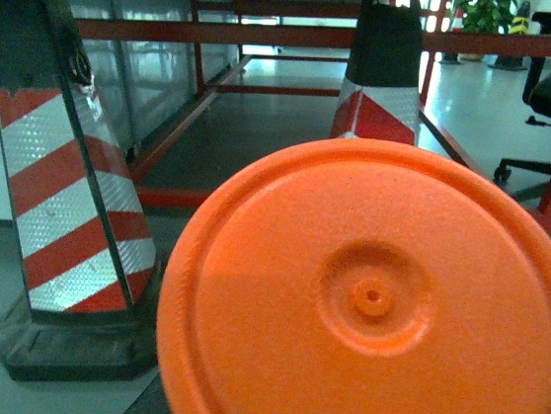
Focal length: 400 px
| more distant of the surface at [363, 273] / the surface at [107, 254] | The surface at [107, 254]. |
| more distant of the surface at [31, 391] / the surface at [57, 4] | The surface at [31, 391]. |
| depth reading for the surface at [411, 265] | 3 inches. |
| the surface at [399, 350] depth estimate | 3 inches. |
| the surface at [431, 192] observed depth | 3 inches. |
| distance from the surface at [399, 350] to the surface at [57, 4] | 28 inches. |
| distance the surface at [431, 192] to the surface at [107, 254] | 29 inches. |
